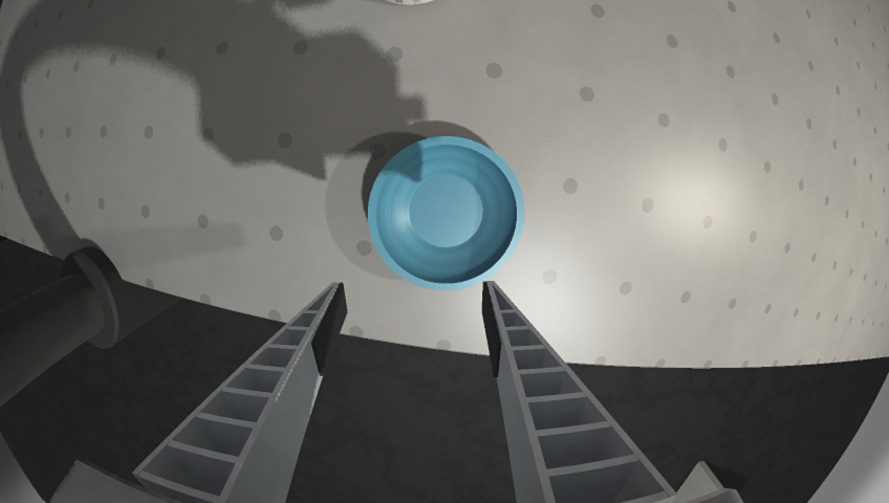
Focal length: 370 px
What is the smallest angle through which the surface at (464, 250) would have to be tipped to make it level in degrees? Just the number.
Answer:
34
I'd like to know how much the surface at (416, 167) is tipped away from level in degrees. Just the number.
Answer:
40
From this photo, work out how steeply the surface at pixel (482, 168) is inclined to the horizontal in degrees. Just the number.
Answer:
43
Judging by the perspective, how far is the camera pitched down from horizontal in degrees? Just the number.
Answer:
75
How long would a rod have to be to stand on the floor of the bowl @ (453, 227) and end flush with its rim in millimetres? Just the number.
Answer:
16
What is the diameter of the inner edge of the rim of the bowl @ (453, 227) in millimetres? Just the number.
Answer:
75
